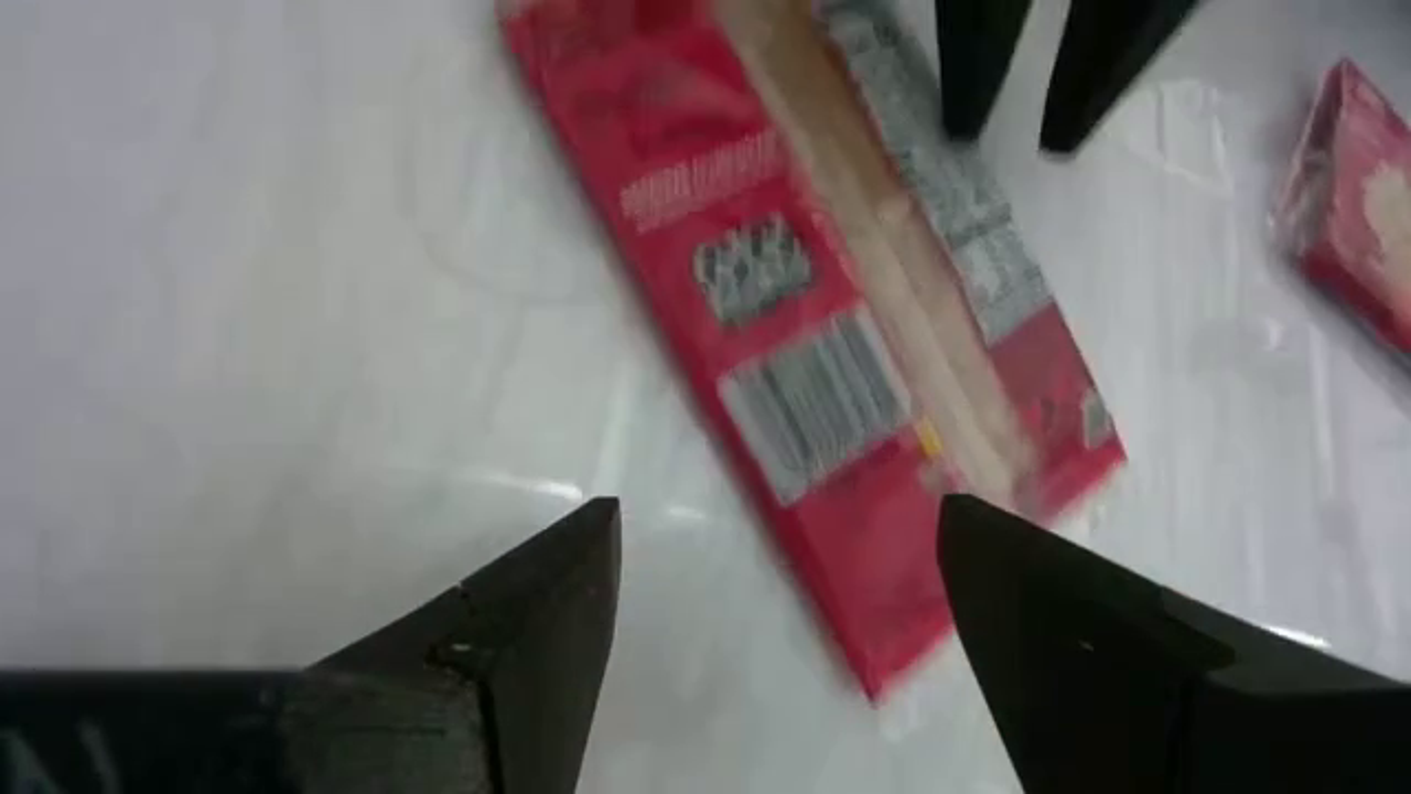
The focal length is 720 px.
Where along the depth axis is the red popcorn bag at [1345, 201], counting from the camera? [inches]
11.1 inches
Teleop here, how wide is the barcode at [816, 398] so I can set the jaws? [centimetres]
2.8 centimetres
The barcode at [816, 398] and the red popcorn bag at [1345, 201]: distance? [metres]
0.276 metres
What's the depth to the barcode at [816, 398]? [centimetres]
15.0 centimetres
